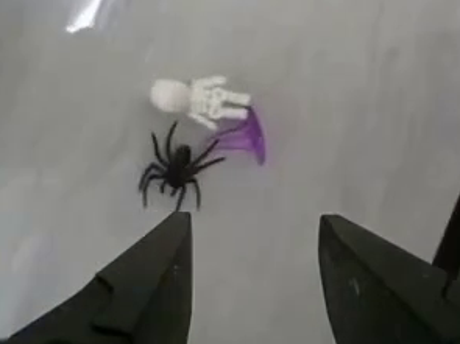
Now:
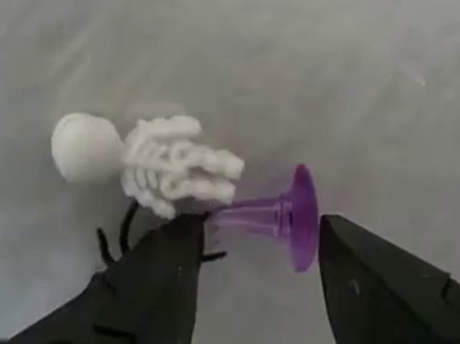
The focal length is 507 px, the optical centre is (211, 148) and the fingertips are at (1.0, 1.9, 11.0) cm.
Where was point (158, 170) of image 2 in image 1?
[207, 104]
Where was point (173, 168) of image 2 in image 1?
[214, 103]
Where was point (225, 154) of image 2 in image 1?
[240, 93]
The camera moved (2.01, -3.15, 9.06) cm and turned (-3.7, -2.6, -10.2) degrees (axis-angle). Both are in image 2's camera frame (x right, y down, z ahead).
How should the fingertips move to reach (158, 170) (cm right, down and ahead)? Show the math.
Same point in image 1: (207, 104)
Lens distortion: small
Without the rotation = (207, 104) rotated by (3.7, 2.6, 10.2) degrees = (241, 73)
Disparity in y = 73 - 170 = -97 px
Pixels from centre = 73 - 148 = -75 px
Depth = (focal length × move down - pixels from centre × move ahead) / disparity = (507 × (-3.15) - (-75) × 9.06) / (-97) = (-1597.05 - (-679.5)) / (-97) = -917.55 / (-97) = 9.5 cm
Right of the camera = (x - centre x) × depth / focal length = (158 - 211) × 9.5 / 507 = -1.0 cm
Down from the camera = (y - centre y) × depth / focal length = (170 - 148) × 9.5 / 507 = 0.4 cm
Offset = (right, down, depth) - fingertips = (-1.0, 0.4, 9.5) - (1.0, 1.9, 11.0) = (-2.0, -1.5, -1.5) cm
Would closing now pinch that exact spot? no
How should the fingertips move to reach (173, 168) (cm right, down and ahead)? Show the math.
Same point in image 1: (214, 103)
Lens distortion: small
Without the rotation = (214, 103) rotated by (3.7, 2.6, 10.2) degrees = (248, 73)
Disparity in y = 73 - 168 = -95 px
Pixels from centre = 73 - 148 = -75 px
Depth = (focal length × move down - pixels from centre × move ahead) / disparity = (507 × (-3.15) - (-75) × 9.06) / (-95) = (-1597.05 - (-679.5)) / (-95) = -917.55 / (-95) = 9.7 cm
Right of the camera = (x - centre x) × depth / focal length = (173 - 211) × 9.7 / 507 = -0.7 cm
Down from the camera = (y - centre y) × depth / focal length = (168 - 148) × 9.7 / 507 = 0.4 cm
Offset = (right, down, depth) - fingertips = (-0.7, 0.4, 9.7) - (1.0, 1.9, 11.0) = (-1.7, -1.5, -1.3) cm
Would closing now pinch that exact spot? no
